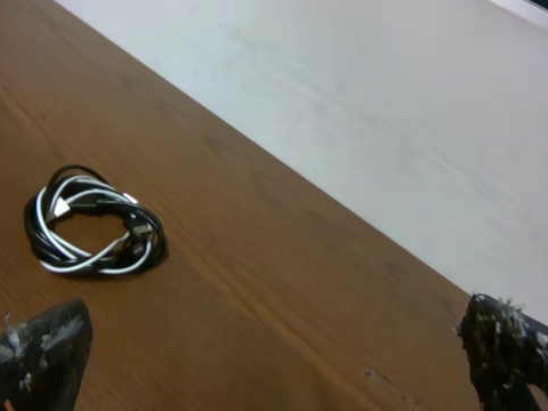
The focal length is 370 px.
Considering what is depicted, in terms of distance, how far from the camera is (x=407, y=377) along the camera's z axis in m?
0.36

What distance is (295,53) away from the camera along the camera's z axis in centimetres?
59.5

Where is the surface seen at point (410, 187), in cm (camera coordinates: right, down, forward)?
(21.2, -2.8, 57.8)

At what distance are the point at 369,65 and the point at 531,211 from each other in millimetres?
312

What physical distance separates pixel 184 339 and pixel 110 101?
0.39m

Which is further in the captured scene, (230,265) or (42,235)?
(230,265)

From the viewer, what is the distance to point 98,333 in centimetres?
25.7

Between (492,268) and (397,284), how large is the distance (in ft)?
0.59

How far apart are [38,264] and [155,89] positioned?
0.44 meters

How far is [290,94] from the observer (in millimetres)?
616

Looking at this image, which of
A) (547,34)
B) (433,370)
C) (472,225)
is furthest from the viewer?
(472,225)

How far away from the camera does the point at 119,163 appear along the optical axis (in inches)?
16.71

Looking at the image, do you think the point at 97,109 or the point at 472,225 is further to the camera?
the point at 472,225

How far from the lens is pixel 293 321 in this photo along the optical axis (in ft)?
1.16

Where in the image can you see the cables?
[94, 223]

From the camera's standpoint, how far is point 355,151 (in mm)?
598

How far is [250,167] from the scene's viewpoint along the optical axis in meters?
0.57

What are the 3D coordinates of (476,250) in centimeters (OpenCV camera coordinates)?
(30.8, 6.8, 56.4)
